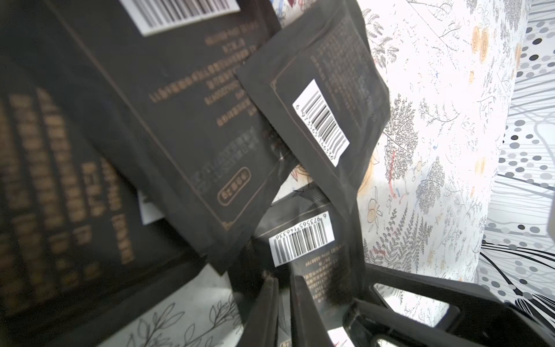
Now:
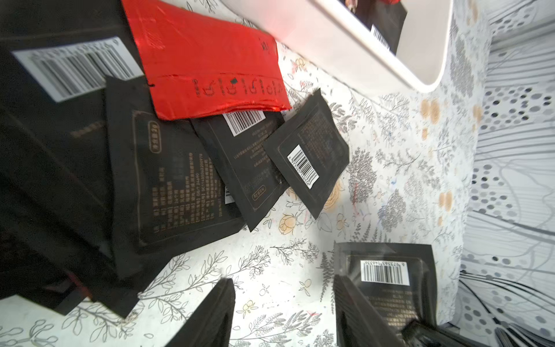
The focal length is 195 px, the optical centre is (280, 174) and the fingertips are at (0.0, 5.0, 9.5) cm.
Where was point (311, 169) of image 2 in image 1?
[336, 129]
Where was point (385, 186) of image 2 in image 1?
[426, 152]
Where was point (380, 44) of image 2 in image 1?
out of view
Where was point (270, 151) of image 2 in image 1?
[256, 89]
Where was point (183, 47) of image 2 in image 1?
out of view
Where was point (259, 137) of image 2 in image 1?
[227, 52]
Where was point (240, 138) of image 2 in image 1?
[167, 45]
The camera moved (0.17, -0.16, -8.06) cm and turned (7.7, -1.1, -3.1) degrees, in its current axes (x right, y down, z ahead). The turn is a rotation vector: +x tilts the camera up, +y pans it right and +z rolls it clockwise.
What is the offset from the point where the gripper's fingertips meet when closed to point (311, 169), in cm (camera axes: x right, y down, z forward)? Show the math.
Match in image 1: (336, 129)
Lens distortion: small
Without the rotation = (336, 129) rotated by (-7.7, 1.1, 3.1) degrees = (341, 159)
Disparity in x = 341 − 311 = 30 px
Pixels from centre = 341 − 280 = 61 px
Depth = (focal length × move right − pixels from centre × move ahead) ÷ disparity = (195 × 0.17 − 61 × (-8.06)) ÷ 30 = (33.15 − (-491.66)) ÷ 30 = 524.81 ÷ 30 = 17.5 cm
Right of the camera = (x − centre x) × depth ÷ focal length = (311 − 280) × 17.5 ÷ 195 = 2.8 cm
Down from the camera = (y − centre y) × depth ÷ focal length = (169 − 174) × 17.5 ÷ 195 = -0.4 cm
From the fingertips = (right, down, depth) − fingertips = (2.8, -0.4, 17.5) − (0.0, 5.0, 9.5) = (2.8, -5.4, 8.0) cm
Between the fingers? no
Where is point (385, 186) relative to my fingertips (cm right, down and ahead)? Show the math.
Match in image 1: (426, 152)
Lens distortion: small
Without the rotation = (426, 152) rotated by (-7.7, 1.1, 3.1) degrees = (432, 186)
Disparity in x = 432 − 385 = 47 px
Pixels from centre = 432 − 280 = 152 px
Depth = (focal length × move right − pixels from centre × move ahead) ÷ disparity = (195 × 0.17 − 152 × (-8.06)) ÷ 47 = (33.15 − (-1225.12)) ÷ 47 = 1258.27 ÷ 47 = 26.8 cm
Right of the camera ≈ 14.4 cm
Down from the camera ≈ 1.4 cm
From the fingertips = (right, down, depth) − fingertips = (14.4, 1.4, 26.8) − (0.0, 5.0, 9.5) = (14.4, -3.6, 17.3) cm
Between the fingers? no
